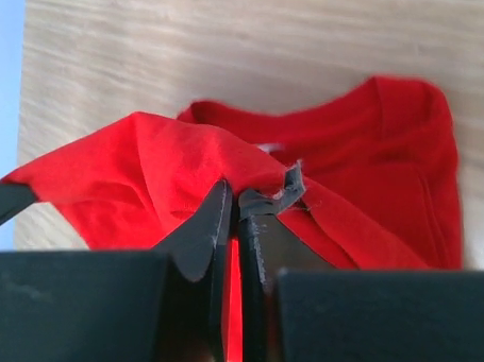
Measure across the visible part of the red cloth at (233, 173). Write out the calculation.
Physical size ≈ 27.9 cm
Endpoints: (11, 173), (455, 173)
Size in the image = 455 - 11 = 444 px
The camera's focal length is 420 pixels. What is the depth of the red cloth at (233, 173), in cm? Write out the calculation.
Depth = focal length * physical size / size in the image = 420 * 27.9 / 444 = 26.4 cm
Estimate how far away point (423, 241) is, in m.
0.233
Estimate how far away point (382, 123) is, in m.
0.249
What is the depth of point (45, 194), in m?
0.274
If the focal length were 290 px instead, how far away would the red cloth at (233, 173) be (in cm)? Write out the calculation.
Depth = focal length * physical size / size in the image = 290 * 27.9 / 444 = 18.2 cm
